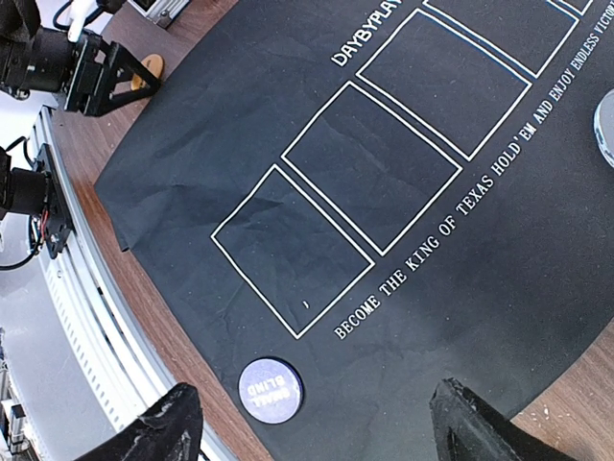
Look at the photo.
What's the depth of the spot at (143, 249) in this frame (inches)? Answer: Estimated at 10.1in.
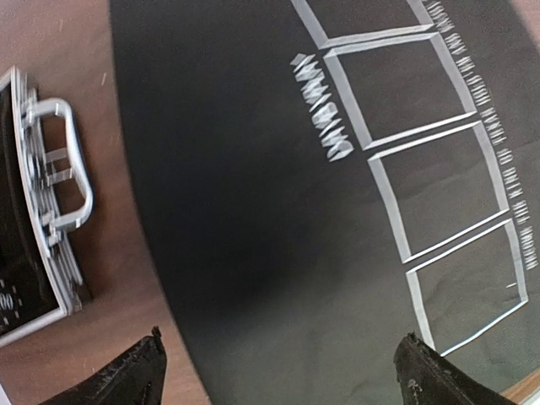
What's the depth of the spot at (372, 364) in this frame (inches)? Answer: Estimated at 6.3in.
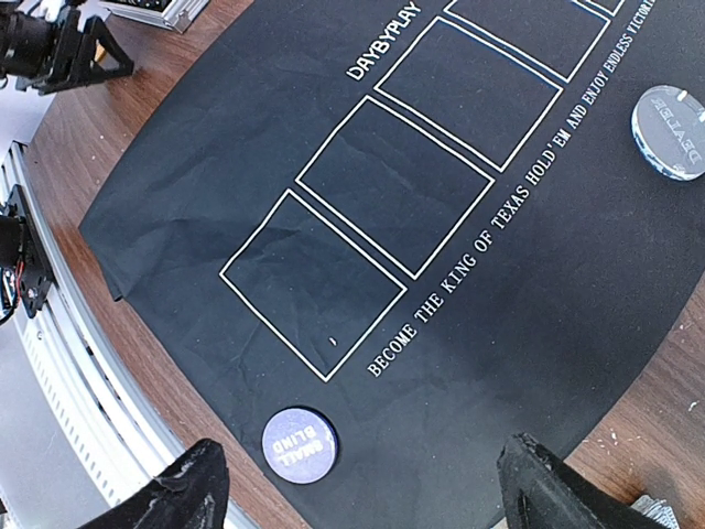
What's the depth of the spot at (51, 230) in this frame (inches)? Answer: Estimated at 12.5in.
